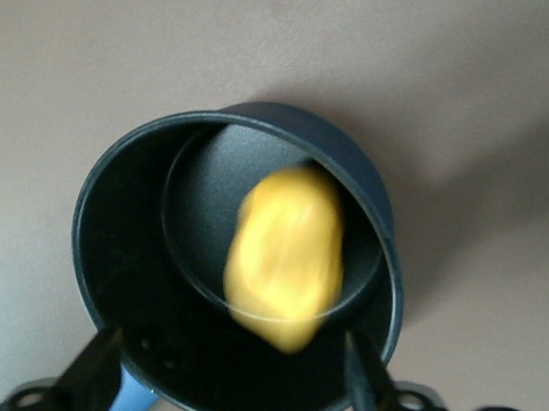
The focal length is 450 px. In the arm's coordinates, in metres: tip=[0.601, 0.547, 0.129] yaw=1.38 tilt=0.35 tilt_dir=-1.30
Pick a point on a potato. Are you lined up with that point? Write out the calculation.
Potato: at (286, 257)
Going straight down, the gripper lands at: (288, 263)
Offset right in the picture ≈ -0.002 m
Offset up in the picture ≈ 0.003 m
Picture right, in the arm's axes = (cos(yaw), sin(yaw)) = (cos(1.38), sin(1.38)) = (0.190, 0.982)
Picture up, in the arm's axes = (-sin(yaw), cos(yaw)) = (-0.982, 0.190)
Move = offset right · picture right + offset up · picture up = -0.002 · (0.190, 0.982) + 0.003 · (-0.982, 0.190) = (-0.003, -0.001) m
Target = tip + move = (0.601, 0.547) + (-0.003, -0.001) = (0.598, 0.546) m
Distance to move = √((-0.003)² + (-0.001)²) = 0.003 m
Lined up (within 0.02 m)? 0.003 < 0.02, so yes
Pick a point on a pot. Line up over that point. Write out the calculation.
Pot: at (128, 287)
Going straight down, the gripper lands at: (288, 263)
Offset right in the picture ≈ -0.098 m
Offset up in the picture ≈ -0.027 m
Picture right, in the arm's axes = (cos(yaw), sin(yaw)) = (cos(1.38), sin(1.38)) = (0.190, 0.982)
Picture up, in the arm's axes = (-sin(yaw), cos(yaw)) = (-0.982, 0.190)
Move = offset right · picture right + offset up · picture up = -0.098 · (0.190, 0.982) + (-0.027) · (-0.982, 0.190) = (0.008, -0.101) m
Target = tip + move = (0.601, 0.547) + (0.008, -0.101) = (0.609, 0.446) m
Distance to move = √(0.008² + (-0.101)²) = 0.101 m
Lined up before moving (within 0.02 m)? 0.101 ≥ 0.02, so no
